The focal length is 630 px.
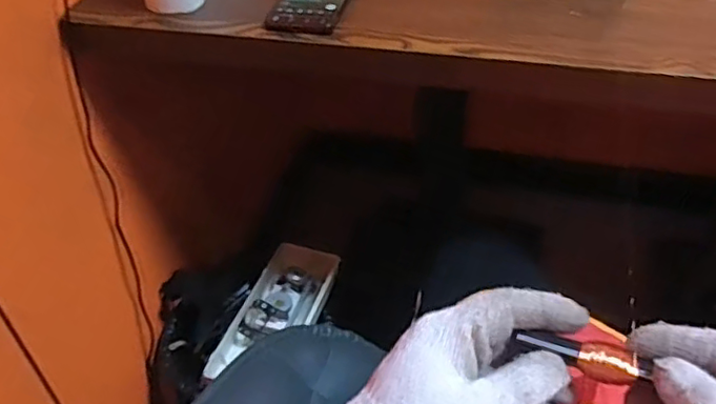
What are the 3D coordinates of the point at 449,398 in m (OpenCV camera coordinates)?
(0.048, 0.100, 0.332)

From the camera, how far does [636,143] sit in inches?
44.83

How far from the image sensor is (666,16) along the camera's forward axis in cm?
63.9

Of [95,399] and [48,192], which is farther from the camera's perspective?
[95,399]

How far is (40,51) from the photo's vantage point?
70.9 centimetres

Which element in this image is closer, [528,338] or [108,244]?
[528,338]

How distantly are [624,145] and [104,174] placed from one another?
0.883 m

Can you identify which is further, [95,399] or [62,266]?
[95,399]

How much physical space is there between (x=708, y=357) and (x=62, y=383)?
2.467ft

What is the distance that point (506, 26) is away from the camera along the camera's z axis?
644 millimetres

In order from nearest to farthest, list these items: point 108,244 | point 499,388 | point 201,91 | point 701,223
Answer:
1. point 499,388
2. point 108,244
3. point 201,91
4. point 701,223

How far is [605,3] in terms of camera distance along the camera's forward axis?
0.662 meters

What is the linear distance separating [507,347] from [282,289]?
0.635 meters

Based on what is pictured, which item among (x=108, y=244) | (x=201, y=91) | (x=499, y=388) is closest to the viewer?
(x=499, y=388)

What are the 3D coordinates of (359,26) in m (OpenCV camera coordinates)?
(0.002, -0.178, 0.629)

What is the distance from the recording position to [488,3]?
66.9 centimetres

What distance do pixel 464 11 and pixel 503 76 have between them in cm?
49.1

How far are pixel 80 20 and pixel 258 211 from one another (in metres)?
0.652

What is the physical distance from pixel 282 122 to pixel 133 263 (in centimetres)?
44.0

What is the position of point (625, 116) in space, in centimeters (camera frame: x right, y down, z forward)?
(48.7, -15.7, 112.0)

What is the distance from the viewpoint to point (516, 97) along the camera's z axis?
1138mm

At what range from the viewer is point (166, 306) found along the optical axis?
3.304 feet

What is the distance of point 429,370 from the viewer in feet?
1.109
